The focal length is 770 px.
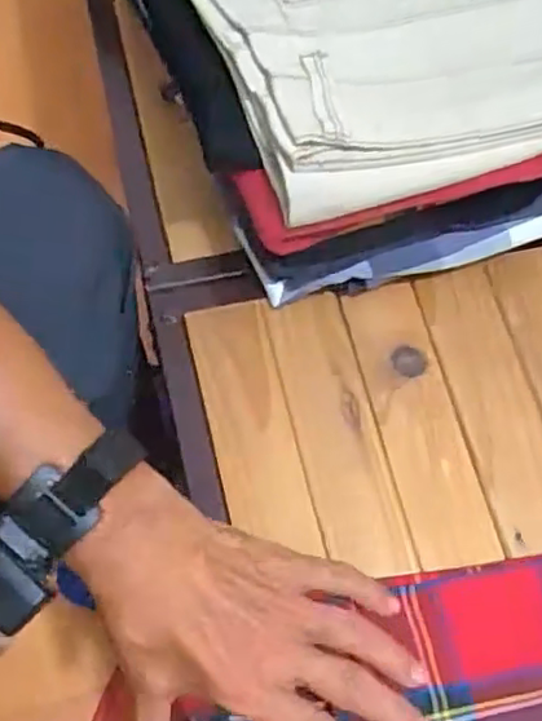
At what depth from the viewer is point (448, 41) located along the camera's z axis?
44.2 cm

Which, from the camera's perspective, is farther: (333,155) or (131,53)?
(131,53)

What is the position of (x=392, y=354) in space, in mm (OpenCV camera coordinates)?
(76, -3, 486)

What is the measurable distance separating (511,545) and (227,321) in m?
0.22

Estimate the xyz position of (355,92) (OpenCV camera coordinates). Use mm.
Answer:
(45, -145, 424)

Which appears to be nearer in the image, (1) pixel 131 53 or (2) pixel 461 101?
(2) pixel 461 101

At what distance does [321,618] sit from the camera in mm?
385

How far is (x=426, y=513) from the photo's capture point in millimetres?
452

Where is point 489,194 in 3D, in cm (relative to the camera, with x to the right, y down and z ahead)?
(13.0, -9.9, 46.7)

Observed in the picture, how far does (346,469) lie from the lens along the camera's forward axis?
1.529 ft

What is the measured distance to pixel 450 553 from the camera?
17.38 inches

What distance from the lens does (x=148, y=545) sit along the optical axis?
357 millimetres

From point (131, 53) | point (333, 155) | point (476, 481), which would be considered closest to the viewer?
point (333, 155)

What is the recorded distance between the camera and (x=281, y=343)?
48.4 centimetres

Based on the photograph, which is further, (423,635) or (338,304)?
(338,304)

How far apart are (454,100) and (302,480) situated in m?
0.24

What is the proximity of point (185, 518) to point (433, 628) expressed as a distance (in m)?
0.15

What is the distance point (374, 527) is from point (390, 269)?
0.16 metres

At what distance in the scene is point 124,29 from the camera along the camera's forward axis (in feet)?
1.95

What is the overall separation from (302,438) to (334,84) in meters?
0.21

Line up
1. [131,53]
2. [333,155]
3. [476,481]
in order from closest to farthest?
[333,155], [476,481], [131,53]

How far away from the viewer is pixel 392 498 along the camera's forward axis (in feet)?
1.50

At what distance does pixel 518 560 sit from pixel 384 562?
74 mm
